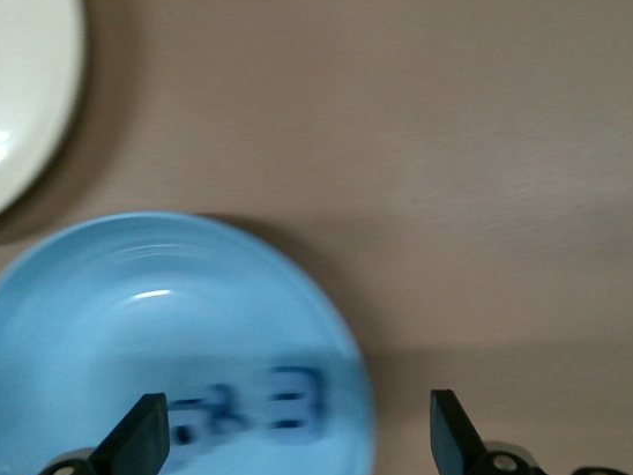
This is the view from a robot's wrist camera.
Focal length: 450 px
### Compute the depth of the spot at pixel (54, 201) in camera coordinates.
Somewhere near 0.236 m.

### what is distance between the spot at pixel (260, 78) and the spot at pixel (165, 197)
It's about 0.076 m.

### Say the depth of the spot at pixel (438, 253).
Depth: 0.215 m.

